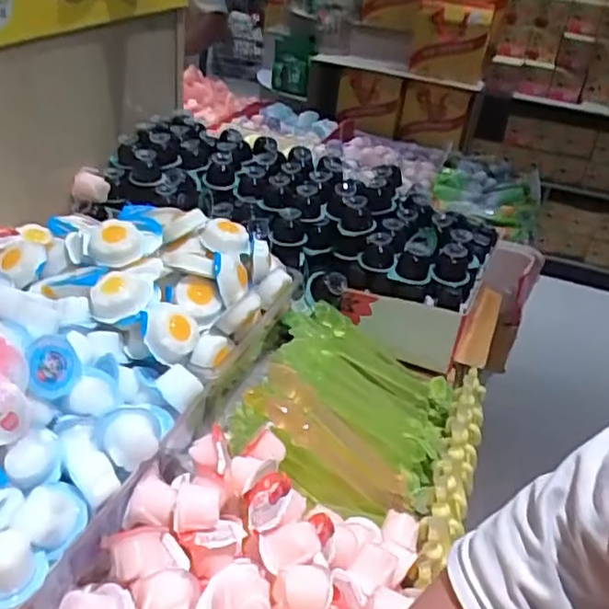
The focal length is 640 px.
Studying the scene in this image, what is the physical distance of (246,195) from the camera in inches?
40.02

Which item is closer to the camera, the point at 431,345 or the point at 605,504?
the point at 605,504

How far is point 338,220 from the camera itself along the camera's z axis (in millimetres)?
980

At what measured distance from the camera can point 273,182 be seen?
1.008m

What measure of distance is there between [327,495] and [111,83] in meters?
0.711

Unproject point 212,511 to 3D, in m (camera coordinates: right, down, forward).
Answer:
(-0.087, 0.196, 0.611)

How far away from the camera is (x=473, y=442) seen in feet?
2.789

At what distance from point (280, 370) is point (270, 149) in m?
0.451

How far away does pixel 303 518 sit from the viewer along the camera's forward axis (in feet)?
2.064

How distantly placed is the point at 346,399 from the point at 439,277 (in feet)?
0.772

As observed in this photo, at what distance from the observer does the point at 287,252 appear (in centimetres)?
94.4

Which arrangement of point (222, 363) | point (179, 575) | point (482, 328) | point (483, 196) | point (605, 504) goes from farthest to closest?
1. point (483, 196)
2. point (482, 328)
3. point (222, 363)
4. point (179, 575)
5. point (605, 504)

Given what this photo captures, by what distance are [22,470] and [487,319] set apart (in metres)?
0.822

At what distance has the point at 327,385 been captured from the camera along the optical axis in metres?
0.821

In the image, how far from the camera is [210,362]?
2.355 feet

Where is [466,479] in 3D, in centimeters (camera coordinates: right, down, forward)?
(20.8, 22.5, 82.5)

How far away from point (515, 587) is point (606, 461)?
0.298 feet

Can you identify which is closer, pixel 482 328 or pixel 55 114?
pixel 55 114

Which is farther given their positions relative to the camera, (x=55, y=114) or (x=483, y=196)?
(x=483, y=196)

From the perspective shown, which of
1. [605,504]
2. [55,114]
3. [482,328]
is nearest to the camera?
[605,504]

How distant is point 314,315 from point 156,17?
0.524 metres

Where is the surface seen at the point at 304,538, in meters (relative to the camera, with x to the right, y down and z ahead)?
(0.000, 0.215, 0.591)

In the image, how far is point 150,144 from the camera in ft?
3.411
